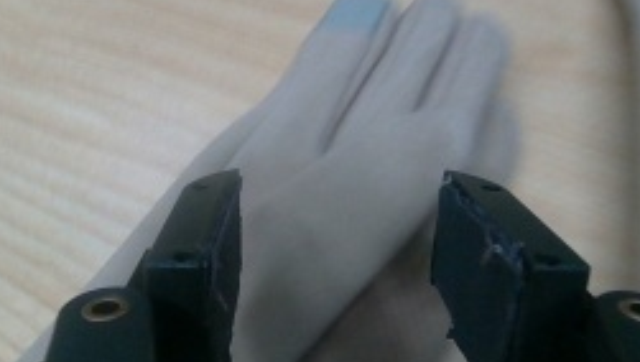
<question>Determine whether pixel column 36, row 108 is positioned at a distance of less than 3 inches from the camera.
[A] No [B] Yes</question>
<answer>A</answer>
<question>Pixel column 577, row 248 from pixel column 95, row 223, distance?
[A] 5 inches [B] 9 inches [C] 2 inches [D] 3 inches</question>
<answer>A</answer>
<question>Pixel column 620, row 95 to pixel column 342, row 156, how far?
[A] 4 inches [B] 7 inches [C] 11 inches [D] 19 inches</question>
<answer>A</answer>
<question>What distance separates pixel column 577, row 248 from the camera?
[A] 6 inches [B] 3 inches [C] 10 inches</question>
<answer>A</answer>
